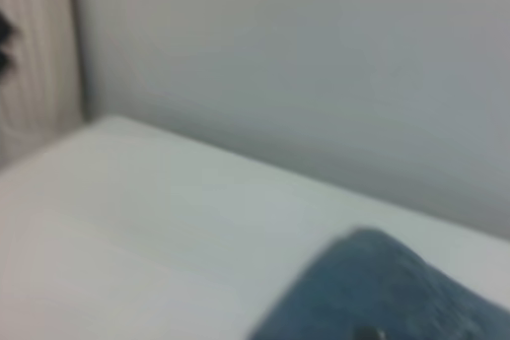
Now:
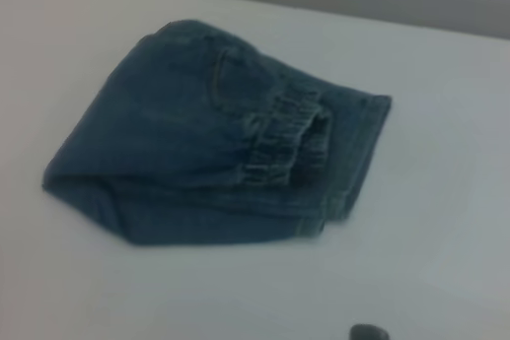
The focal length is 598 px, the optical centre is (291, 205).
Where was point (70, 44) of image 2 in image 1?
[278, 228]
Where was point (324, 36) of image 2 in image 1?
[480, 254]
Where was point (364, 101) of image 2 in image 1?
[508, 318]
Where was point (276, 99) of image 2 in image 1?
[435, 308]
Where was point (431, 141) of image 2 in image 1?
out of view
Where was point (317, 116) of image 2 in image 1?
[470, 331]
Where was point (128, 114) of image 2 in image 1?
[318, 298]
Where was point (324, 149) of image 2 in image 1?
out of view
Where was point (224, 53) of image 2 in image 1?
[399, 263]
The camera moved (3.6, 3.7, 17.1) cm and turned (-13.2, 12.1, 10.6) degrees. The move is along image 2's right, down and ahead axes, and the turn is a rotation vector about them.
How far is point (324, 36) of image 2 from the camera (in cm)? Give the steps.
Match in image 1: (480, 254)
Lens distortion: small
Without the rotation = (480, 254) rotated by (13.2, -12.1, -10.6) degrees = (343, 93)
Shift in y = 93 - 36 = 57 px
Pixels from centre = 93 - 205 = -112 px
Depth = (focal length * move down - pixels from centre * move ahead) / shift = (598 * 3.7 - (-112) * 17.1) / 57 = (2212.6 - (-1915.2)) / 57 = 4127.8 / 57 = 72.4 cm
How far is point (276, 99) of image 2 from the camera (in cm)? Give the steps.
Match in image 1: (435, 308)
Lens distortion: small
Without the rotation = (435, 308) rotated by (13.2, -12.1, -10.6) degrees = (309, 153)
Shift in y = 153 - 99 = 54 px
Pixels from centre = 153 - 205 = -52 px
Depth = (focal length * move down - pixels from centre * move ahead) / shift = (598 * 3.7 - (-52) * 17.1) / 54 = (2212.6 - (-889.2)) / 54 = 3101.8 / 54 = 57.4 cm
